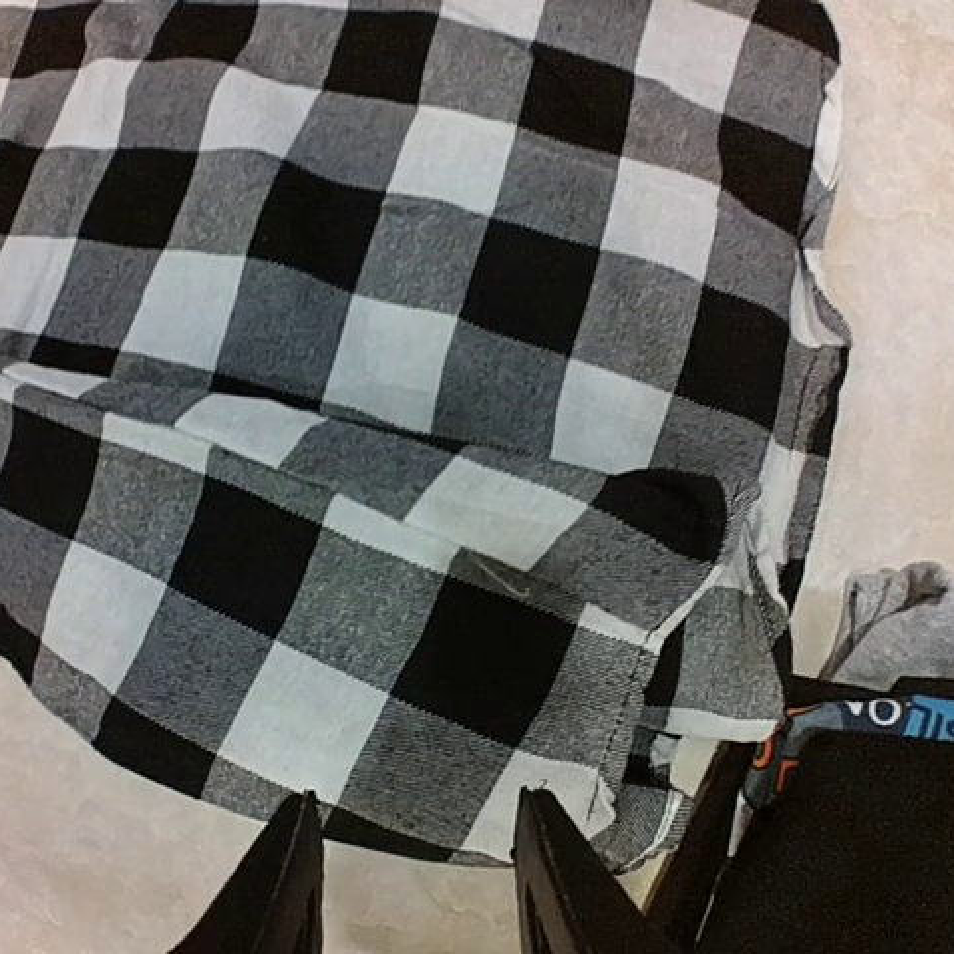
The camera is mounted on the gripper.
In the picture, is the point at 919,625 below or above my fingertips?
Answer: above
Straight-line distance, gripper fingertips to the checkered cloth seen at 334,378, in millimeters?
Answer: 155
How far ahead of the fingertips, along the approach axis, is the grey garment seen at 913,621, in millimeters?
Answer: 80
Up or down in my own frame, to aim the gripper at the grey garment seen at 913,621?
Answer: down
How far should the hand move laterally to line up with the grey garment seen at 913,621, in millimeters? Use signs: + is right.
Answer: 167
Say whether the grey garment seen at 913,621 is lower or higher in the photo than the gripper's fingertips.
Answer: higher
